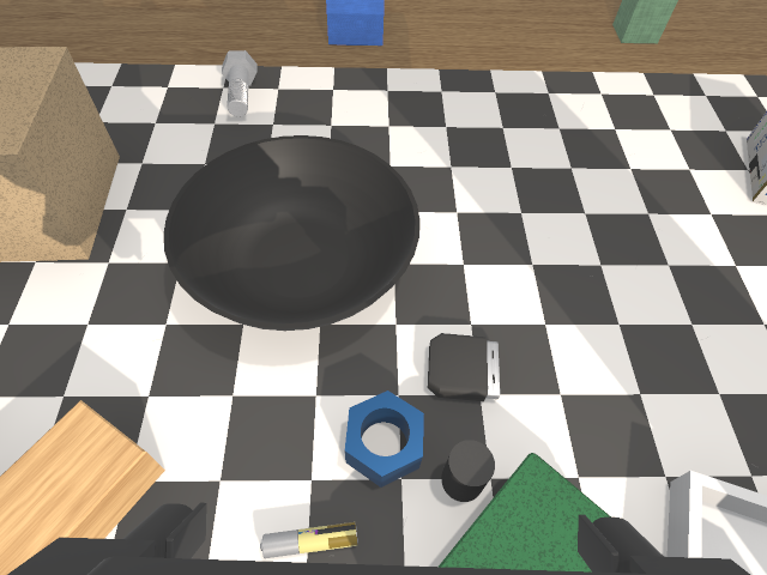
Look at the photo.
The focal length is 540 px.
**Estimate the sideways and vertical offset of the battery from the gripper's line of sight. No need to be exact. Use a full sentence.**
Aligning the claw with the battery in the gripper's frame takes 4cm to the left and 5cm down.

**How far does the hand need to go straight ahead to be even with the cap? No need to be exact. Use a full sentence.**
Counting only the direction the gripper points, the cap is ahead of the jaw tips by 10cm.

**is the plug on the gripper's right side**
yes

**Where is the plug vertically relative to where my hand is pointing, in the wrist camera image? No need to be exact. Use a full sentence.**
To line the gripper up with the plug in its own frame, it must move 3cm up.

